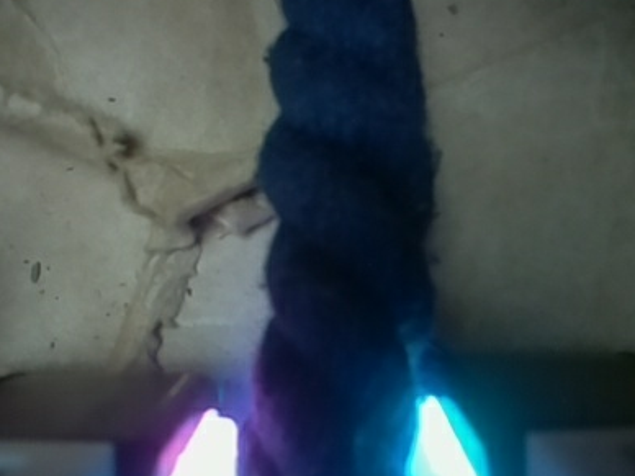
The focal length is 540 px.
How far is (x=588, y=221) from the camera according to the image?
64 mm

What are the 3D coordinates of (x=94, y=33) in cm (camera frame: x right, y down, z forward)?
(-2.6, -2.4, 6.1)

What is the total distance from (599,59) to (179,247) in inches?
2.22

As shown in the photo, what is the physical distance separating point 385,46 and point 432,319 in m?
0.032

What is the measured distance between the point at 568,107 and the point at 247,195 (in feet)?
0.132

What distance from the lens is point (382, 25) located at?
0.060 m

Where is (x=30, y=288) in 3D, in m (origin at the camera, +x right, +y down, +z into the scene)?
(-0.035, 0.006, 0.064)

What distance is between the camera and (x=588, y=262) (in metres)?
0.063

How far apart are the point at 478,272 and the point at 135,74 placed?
0.046 m

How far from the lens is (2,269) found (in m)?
0.064

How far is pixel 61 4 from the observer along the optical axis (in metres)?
0.060

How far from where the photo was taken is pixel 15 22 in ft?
0.192

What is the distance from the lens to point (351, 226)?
5.7cm

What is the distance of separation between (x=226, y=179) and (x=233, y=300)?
0.56 inches

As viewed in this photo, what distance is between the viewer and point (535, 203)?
0.064 meters

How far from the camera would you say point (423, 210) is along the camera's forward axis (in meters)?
0.063

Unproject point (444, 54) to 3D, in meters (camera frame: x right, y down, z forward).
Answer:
(0.016, -0.023, 0.066)
